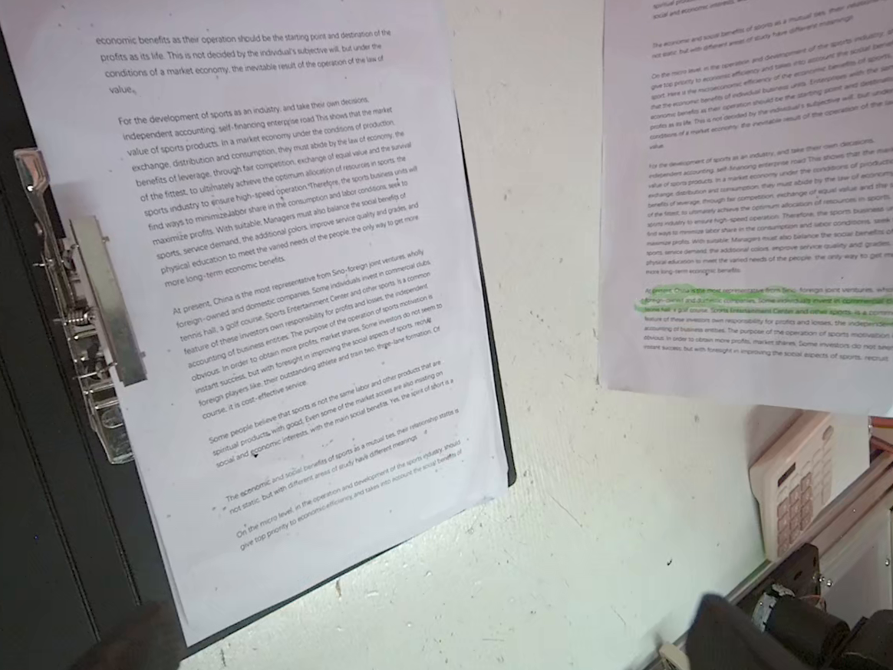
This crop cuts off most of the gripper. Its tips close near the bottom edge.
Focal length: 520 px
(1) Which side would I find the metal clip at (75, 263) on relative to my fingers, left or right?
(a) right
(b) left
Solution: (b)
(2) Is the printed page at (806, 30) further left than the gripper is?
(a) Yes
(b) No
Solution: (b)
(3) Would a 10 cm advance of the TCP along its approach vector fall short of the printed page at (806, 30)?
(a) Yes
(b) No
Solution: (a)
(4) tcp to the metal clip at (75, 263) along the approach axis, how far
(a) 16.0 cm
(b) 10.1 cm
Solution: (a)
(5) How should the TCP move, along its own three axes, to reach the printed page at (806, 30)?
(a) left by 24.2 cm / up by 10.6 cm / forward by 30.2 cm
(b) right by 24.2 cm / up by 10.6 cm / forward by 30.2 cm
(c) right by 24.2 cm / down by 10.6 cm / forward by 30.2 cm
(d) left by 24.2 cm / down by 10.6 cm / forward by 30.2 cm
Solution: (b)
